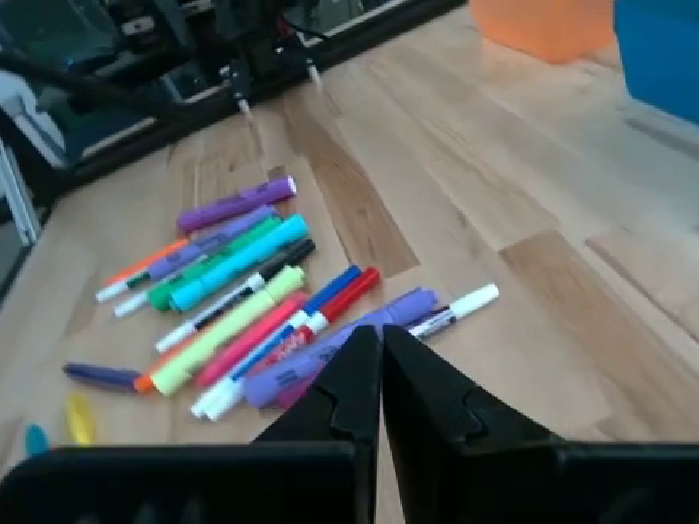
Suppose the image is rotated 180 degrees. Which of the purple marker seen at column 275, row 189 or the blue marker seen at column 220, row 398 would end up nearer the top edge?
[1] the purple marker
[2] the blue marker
[2]
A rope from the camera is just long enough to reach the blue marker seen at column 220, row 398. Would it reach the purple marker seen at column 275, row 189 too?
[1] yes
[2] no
[2]
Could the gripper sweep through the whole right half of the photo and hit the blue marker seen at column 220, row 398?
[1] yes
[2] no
[2]
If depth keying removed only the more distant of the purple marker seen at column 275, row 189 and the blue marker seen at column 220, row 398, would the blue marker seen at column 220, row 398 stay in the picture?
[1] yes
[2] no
[1]
